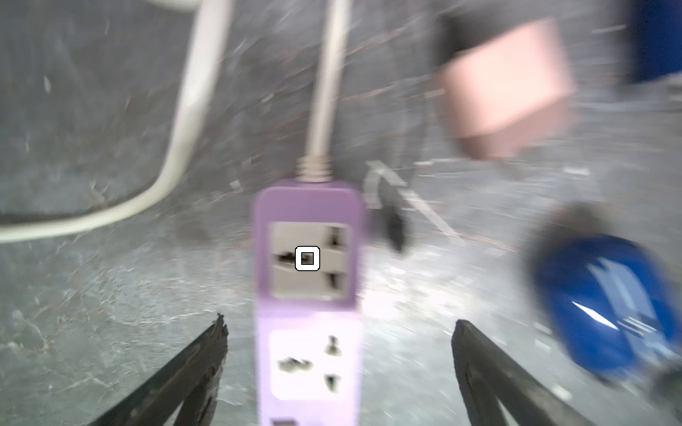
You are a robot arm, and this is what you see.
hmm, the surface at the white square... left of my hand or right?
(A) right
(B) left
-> B
